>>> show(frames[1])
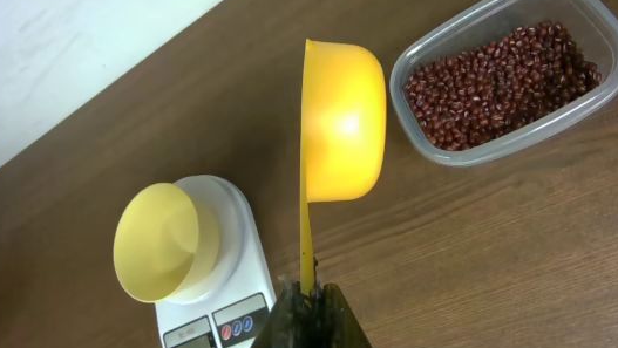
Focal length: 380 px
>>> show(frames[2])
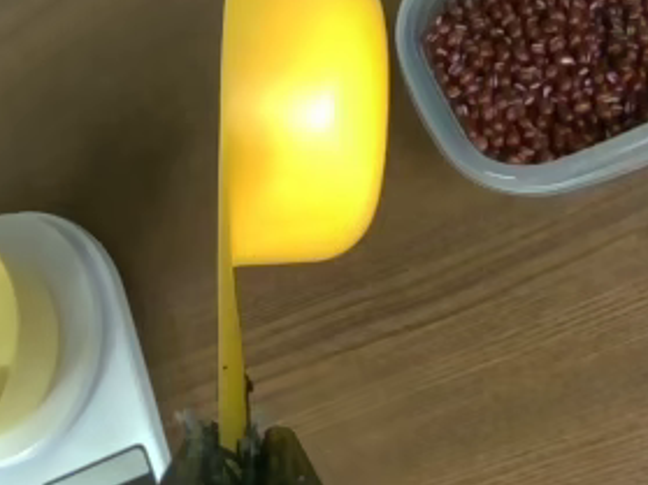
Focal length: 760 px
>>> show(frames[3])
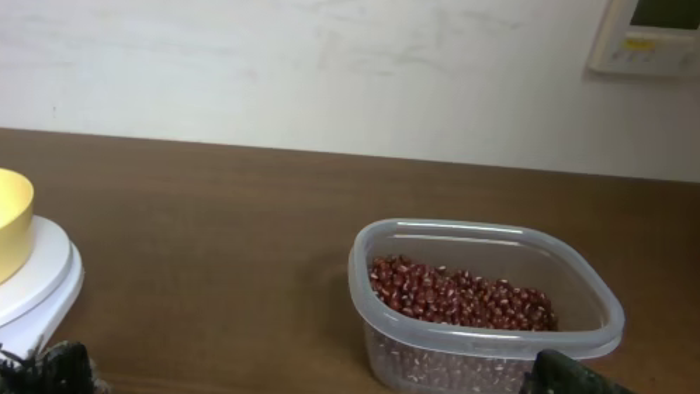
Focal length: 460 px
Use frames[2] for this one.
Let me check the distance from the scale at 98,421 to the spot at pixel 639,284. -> 27.3 cm
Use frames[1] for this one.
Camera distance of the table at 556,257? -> 30.0 cm
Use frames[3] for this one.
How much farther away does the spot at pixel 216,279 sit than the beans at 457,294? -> 5.0 cm
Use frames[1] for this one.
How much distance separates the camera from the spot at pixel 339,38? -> 45.0 cm
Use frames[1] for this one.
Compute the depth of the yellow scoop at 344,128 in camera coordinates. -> 11.2 cm
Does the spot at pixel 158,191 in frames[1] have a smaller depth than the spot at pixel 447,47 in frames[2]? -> nope
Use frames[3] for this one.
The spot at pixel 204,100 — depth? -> 59.0 cm
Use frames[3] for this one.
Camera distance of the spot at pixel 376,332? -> 27.2 cm
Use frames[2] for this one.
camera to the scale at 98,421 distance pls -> 39.8 cm
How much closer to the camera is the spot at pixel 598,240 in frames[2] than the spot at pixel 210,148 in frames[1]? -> 15.2 cm
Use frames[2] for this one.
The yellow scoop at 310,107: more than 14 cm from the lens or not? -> nope
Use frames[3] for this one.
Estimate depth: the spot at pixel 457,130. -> 62.9 cm
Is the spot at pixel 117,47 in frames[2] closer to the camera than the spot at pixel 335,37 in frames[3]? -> yep
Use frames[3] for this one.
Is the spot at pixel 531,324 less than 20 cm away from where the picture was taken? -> nope
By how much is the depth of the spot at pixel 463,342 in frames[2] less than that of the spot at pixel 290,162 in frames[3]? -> 22.9 cm
